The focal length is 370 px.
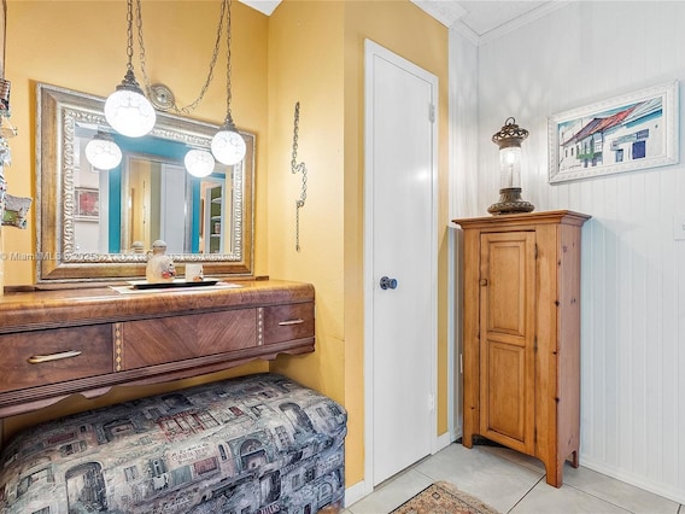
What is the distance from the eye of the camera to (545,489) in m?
1.97

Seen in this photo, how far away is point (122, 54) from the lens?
1.76 metres

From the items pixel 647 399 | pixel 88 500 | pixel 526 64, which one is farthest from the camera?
pixel 526 64

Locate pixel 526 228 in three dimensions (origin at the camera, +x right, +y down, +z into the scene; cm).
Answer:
(102, -16, 209)

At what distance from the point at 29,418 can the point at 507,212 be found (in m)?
2.63

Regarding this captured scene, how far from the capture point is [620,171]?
6.76ft

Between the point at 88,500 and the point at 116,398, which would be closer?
the point at 88,500

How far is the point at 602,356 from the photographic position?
7.06 feet

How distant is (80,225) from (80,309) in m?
0.59

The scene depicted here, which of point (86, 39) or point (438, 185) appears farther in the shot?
point (438, 185)

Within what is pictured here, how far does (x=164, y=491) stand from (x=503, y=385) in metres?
1.86

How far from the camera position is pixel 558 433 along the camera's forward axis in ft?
6.52

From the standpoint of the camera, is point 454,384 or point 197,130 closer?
point 197,130

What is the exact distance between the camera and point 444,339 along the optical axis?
2.39 m

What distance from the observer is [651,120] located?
1.96 metres

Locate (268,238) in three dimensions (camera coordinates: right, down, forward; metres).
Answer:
(-0.47, -0.12, 2.29)

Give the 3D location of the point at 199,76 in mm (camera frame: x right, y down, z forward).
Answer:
(-802, -1007, 2013)

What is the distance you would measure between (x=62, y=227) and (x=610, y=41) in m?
3.01

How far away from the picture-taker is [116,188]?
1739mm

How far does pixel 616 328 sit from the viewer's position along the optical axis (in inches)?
82.7

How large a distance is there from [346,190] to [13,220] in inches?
54.0

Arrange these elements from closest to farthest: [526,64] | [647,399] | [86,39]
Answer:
[86,39] < [647,399] < [526,64]

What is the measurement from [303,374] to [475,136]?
2.02 metres
